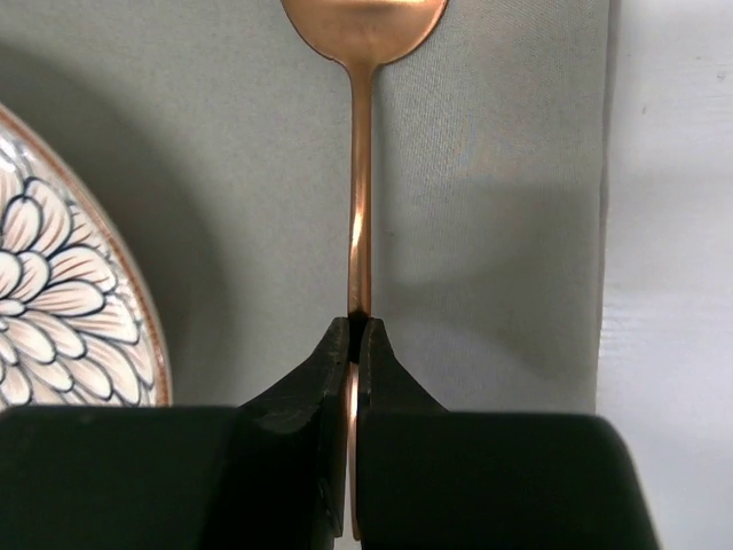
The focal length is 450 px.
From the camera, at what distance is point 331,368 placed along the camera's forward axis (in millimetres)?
98

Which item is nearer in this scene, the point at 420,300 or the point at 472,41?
the point at 472,41

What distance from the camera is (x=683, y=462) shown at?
17.5 cm

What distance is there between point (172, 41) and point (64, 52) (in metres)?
0.04

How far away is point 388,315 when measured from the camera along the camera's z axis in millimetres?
168

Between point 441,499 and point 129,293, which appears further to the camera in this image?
point 129,293

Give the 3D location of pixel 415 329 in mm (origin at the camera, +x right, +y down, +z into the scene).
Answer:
(14, 21, 168)

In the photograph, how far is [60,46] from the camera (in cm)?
14.9

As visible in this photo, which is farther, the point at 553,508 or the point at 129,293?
the point at 129,293

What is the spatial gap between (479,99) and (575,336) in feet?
0.29

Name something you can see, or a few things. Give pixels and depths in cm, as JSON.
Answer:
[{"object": "copper spoon", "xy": [361, 229], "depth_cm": 14.7}, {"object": "plate", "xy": [57, 311], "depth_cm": 17.6}]

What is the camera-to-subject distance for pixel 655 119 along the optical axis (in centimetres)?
13.7

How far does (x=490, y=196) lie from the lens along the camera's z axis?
0.489ft

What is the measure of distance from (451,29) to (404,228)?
0.06 m

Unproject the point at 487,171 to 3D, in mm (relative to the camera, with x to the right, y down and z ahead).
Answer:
(36, -33, 147)

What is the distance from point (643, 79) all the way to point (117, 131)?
17.3cm

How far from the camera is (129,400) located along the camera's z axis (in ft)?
0.59

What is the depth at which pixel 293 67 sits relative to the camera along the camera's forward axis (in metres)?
0.14
